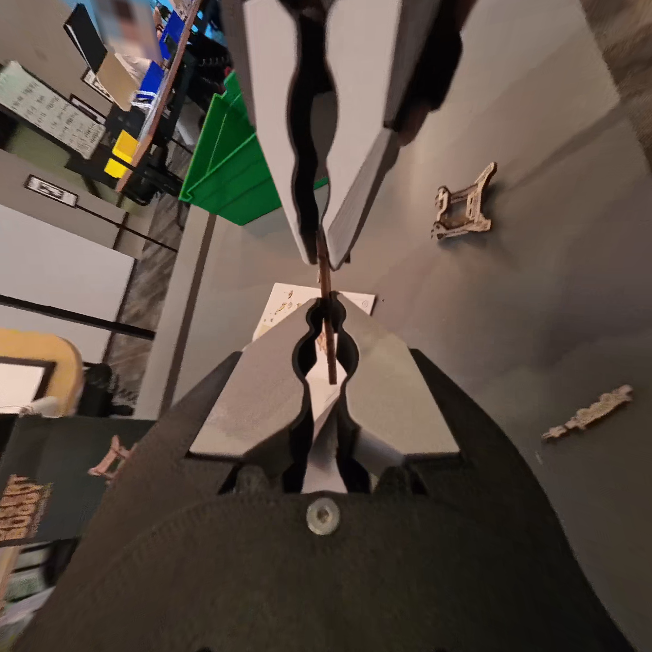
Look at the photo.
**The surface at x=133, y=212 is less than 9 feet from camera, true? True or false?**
False

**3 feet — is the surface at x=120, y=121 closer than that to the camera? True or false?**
False

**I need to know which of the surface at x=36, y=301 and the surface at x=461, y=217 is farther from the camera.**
The surface at x=36, y=301

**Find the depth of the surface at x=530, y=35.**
Approx. 0.7 feet

